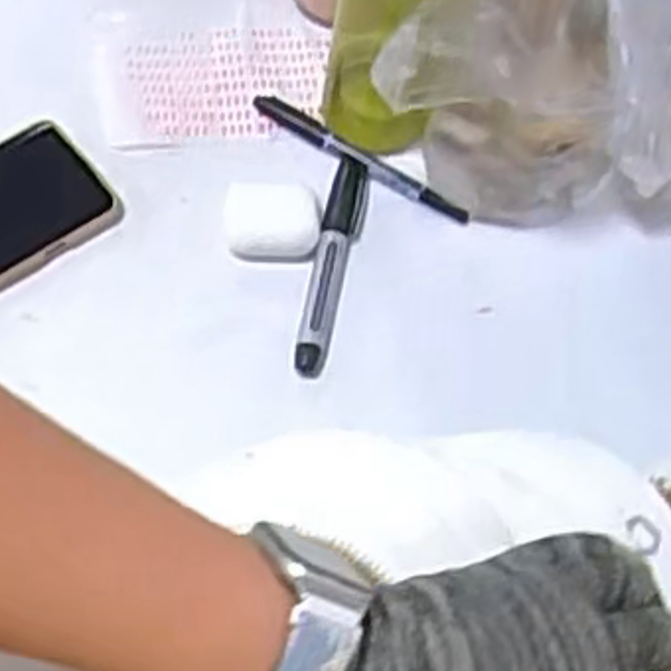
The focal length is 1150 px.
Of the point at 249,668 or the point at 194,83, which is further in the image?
the point at 194,83

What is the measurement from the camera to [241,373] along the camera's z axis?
0.62m

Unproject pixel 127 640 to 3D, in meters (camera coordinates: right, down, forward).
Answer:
(-0.063, 0.092, 0.337)

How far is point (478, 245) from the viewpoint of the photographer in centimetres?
68.4

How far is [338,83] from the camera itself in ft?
2.37

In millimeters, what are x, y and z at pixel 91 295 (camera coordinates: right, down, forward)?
(-136, -22, 639)

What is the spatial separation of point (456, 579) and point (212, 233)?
29.3cm

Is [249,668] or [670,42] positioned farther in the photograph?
[670,42]

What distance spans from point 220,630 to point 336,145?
40.6 centimetres

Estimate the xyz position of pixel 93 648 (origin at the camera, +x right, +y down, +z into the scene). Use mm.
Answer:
(-73, 95, 336)

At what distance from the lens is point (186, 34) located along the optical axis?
740mm

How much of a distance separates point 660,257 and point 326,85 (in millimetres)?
223

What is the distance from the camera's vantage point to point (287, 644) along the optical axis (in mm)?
367

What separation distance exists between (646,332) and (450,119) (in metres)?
0.17

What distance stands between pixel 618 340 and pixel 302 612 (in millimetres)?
344

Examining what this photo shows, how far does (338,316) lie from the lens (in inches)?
25.45

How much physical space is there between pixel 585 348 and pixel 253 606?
345 mm

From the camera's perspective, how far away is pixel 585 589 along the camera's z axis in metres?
0.43

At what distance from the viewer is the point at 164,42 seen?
724 millimetres

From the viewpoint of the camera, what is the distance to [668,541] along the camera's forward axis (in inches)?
19.05
